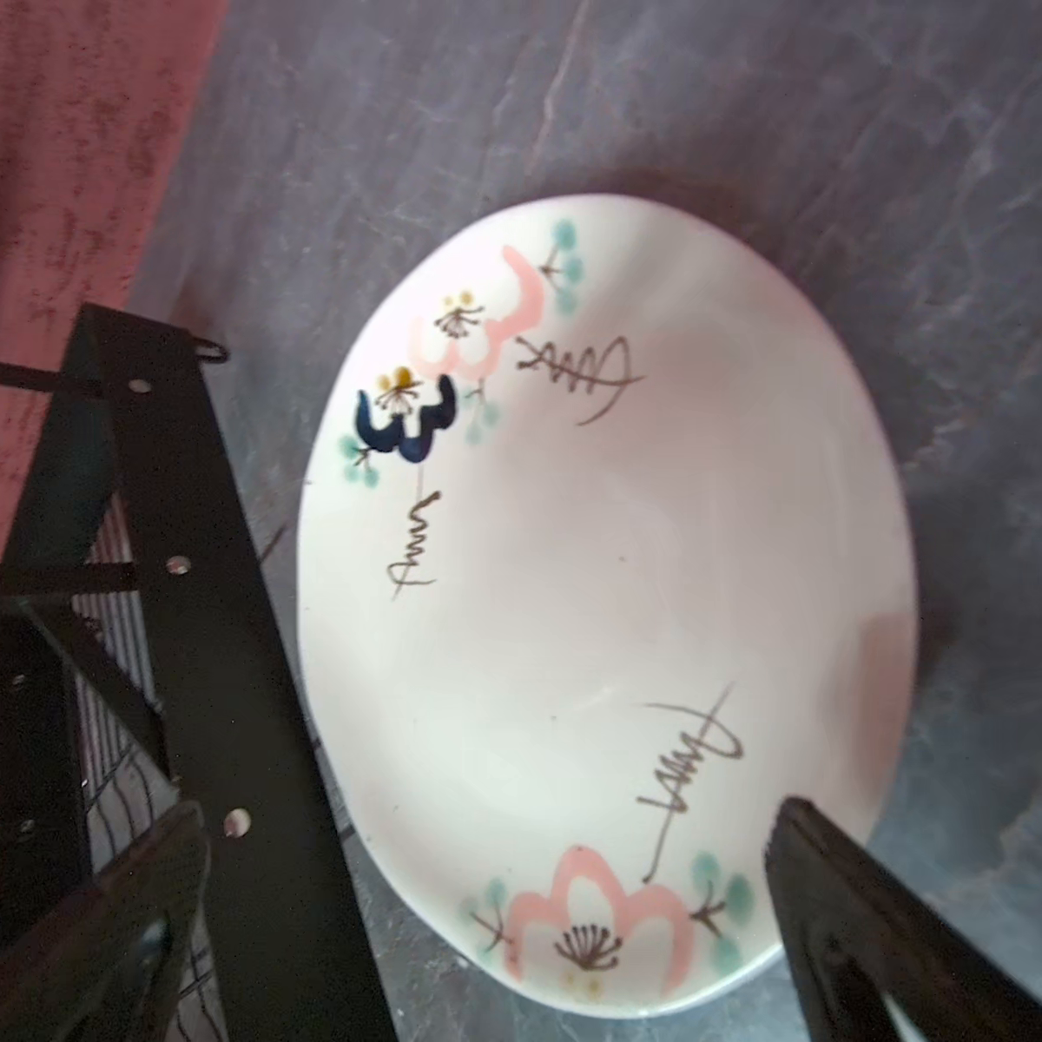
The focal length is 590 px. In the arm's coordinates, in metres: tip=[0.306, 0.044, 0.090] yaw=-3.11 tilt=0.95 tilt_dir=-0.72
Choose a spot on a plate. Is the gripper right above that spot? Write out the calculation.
Plate: at (608, 598)
Where the gripper would land: (670, 754)
Gap right in the picture: about -0.016 m
Gap up in the picture: about 0.035 m
Picture right, in the arm's axes = (cos(yaw), sin(yaw)) = (cos(-3.11), sin(-3.11)) = (-1.000, -0.032)
Picture up, in the arm's axes = (-sin(yaw), cos(yaw)) = (0.032, -1.000)
Move = gap right * picture right + gap up * picture up = -0.016 * (-1.000, -0.032) + 0.035 * (0.032, -1.000) = (0.017, -0.034) m
Goal = tip + move = (0.306, 0.044) + (0.017, -0.034) = (0.323, 0.010) m
Length of the move = sqrt(0.017^2 + (-0.034)^2) = 0.038 m
Lined up (within 0.02 m)? 0.038 >= 0.02, so no
